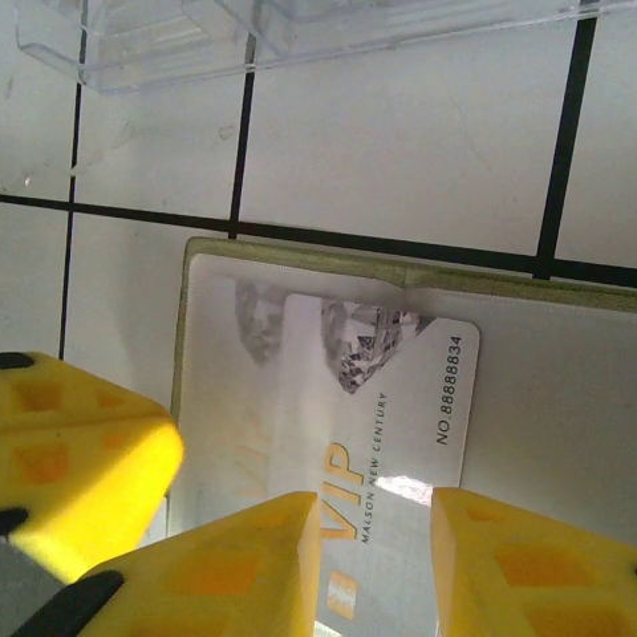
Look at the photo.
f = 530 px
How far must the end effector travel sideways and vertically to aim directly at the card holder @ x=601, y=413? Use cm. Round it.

5 centimetres right; 1 centimetre up.

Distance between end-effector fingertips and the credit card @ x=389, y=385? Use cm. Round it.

4 centimetres.

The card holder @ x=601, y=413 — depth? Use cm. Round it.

11 centimetres.

